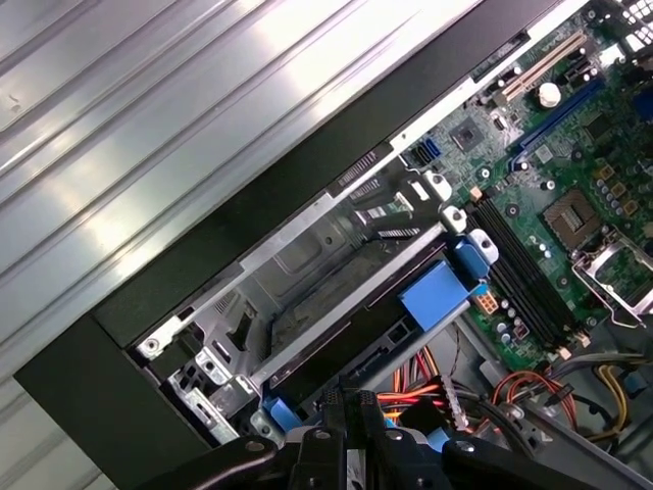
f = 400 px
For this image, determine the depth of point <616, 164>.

33.7cm

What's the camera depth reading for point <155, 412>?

14.8cm

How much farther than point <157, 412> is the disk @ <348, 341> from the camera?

2.9cm

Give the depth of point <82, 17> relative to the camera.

30.2cm

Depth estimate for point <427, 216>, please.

19.4cm

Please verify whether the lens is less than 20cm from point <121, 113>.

no

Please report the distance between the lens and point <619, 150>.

33.7cm

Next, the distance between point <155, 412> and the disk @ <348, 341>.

8.1cm

